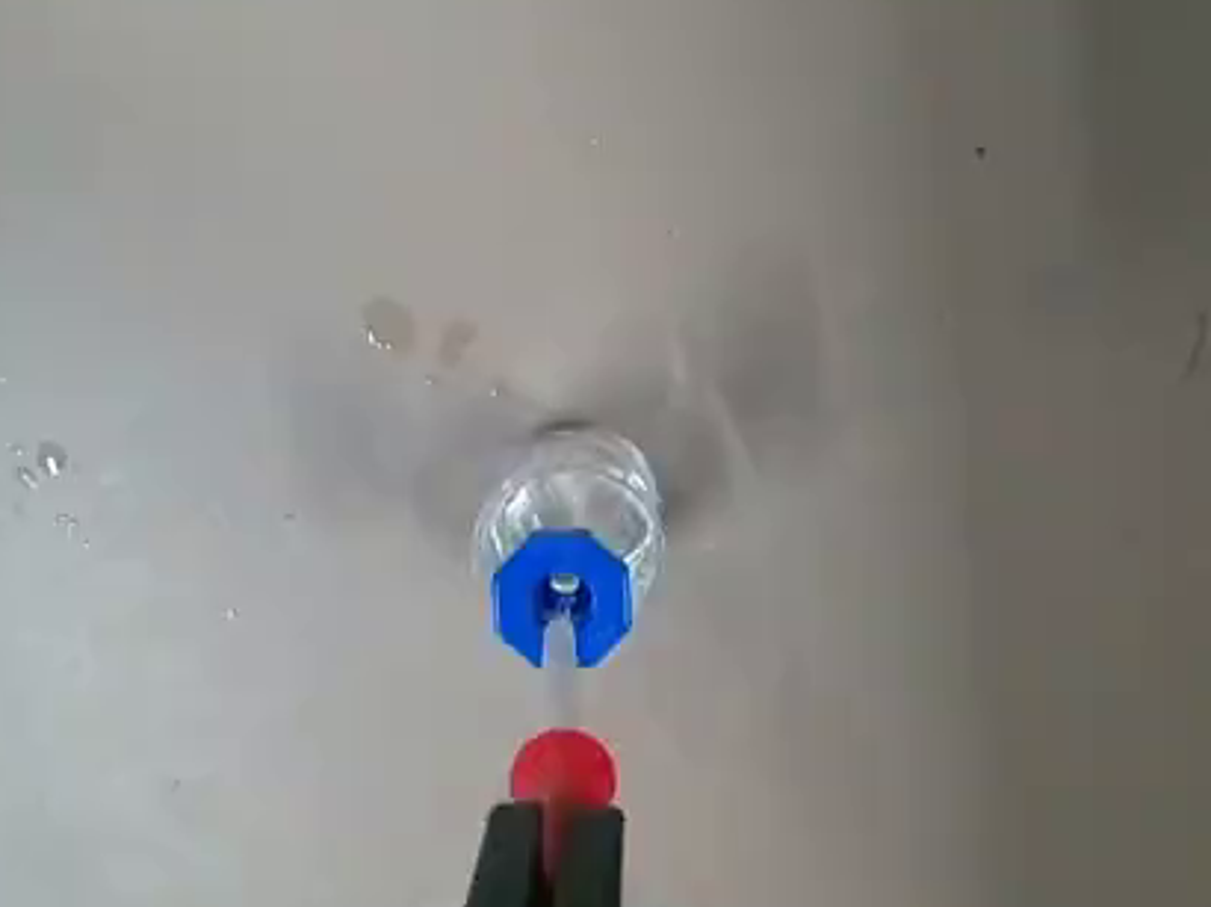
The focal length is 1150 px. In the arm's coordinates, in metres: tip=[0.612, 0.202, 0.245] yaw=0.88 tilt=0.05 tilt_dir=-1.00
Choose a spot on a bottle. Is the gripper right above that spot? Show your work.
Bottle: at (565, 545)
Going straight down, the gripper lands at: (600, 591)
Offset right in the image ≈ -0.009 m
Offset up in the image ≈ 0.011 m
Image right, in the arm's axes = (cos(yaw), sin(yaw)) = (cos(0.88), sin(0.88)) = (0.637, 0.771)
Image up, in the arm's axes = (-sin(yaw), cos(yaw)) = (-0.771, 0.637)
Move = offset right * image right + offset up * image up = -0.009 * (0.637, 0.771) + 0.011 * (-0.771, 0.637) = (-0.014, 0.000) m
New position = tip + move = (0.612, 0.202) + (-0.014, 0.000) = (0.598, 0.202) m
Length of the move = sqrt((-0.014)^2 + 0.000^2) = 0.014 m
Lined up (within 0.02 m)? 0.014 < 0.02, so yes
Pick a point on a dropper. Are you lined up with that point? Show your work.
Dropper: at (562, 772)
Going straight down, the gripper lands at: (600, 591)
Offset right in the image ≈ 0.000 m
Offset up in the image ≈ 0.008 m, ignoring height (the point only appears below the landing spot because of the viewpoint)
Image right, in the arm's axes = (cos(yaw), sin(yaw)) = (cos(0.88), sin(0.88)) = (0.637, 0.771)
Image up, in the arm's axes = (-sin(yaw), cos(yaw)) = (-0.771, 0.637)
Move = offset right * image right + offset up * image up = 0.000 * (0.637, 0.771) + 0.008 * (-0.771, 0.637) = (-0.006, 0.005) m
New position = tip + move = (0.612, 0.202) + (-0.006, 0.005) = (0.606, 0.207) m
Length of the move = sqrt((-0.006)^2 + 0.005^2) = 0.008 m
Lined up (within 0.02 m)? 0.008 < 0.02, so yes
